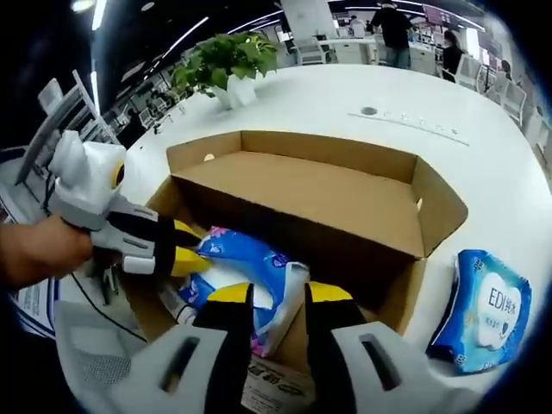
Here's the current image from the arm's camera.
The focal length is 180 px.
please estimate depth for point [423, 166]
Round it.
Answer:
Close to 15 cm.
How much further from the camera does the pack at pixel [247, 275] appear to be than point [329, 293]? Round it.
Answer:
Depth difference is 8 cm.
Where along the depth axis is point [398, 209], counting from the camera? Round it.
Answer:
About 13 cm from the camera.
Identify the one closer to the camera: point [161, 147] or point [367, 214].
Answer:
Point [367, 214] is closest.
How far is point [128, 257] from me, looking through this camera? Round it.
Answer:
Looks like 11 cm.
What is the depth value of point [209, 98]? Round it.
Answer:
Depth: 92 cm.
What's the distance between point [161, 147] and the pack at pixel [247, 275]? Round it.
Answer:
Somewhere around 73 cm.
